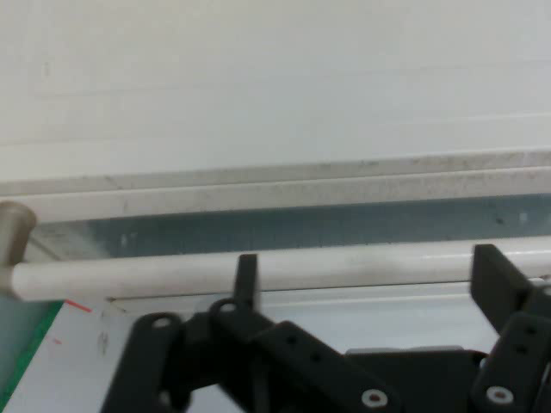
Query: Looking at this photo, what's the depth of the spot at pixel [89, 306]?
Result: ~590 mm
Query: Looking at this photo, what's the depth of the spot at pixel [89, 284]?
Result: ~271 mm
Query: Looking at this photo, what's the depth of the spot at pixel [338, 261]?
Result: ~255 mm
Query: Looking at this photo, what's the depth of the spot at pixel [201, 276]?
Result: ~267 mm
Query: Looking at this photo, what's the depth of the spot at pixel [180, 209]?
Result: ~300 mm
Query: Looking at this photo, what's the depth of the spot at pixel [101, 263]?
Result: ~274 mm
